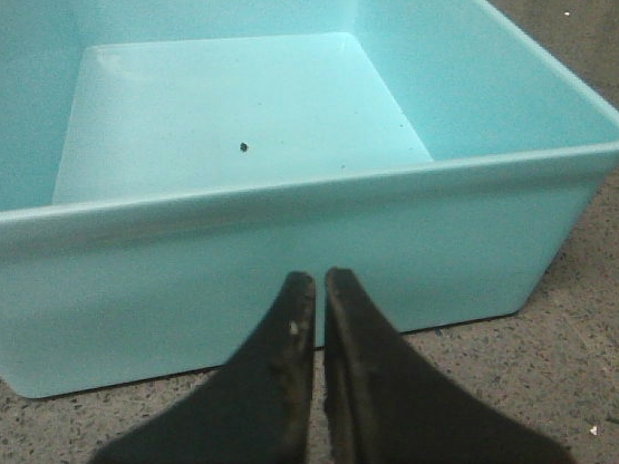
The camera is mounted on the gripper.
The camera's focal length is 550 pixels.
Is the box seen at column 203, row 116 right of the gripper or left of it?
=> Left
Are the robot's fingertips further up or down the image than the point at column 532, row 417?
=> Up
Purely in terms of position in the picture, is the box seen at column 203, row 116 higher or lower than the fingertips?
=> Higher
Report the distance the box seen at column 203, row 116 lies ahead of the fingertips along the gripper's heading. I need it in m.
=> 0.251 m
